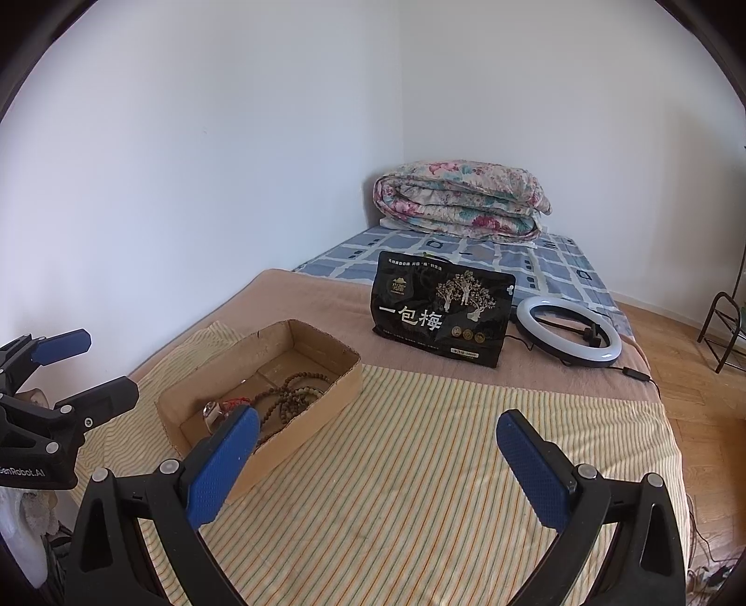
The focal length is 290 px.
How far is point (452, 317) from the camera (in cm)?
44.7
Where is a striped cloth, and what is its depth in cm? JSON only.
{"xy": [402, 504], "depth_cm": 25.8}
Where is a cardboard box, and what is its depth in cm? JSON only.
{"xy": [260, 362], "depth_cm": 43.5}
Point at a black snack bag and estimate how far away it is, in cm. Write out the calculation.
Location: (449, 310)
Edge pixels: (430, 351), (449, 262)
Size in pixels = √((449 - 430)² + (351 - 262)²) = 91 px
Real size ≈ 14.9 cm
Distance = focal length · real size / size in pixels = 290 · 14.9 / 91 = 47.5 cm
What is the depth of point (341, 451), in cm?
31.7
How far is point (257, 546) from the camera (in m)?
0.21
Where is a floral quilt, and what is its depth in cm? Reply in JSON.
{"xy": [480, 201], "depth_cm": 101.9}
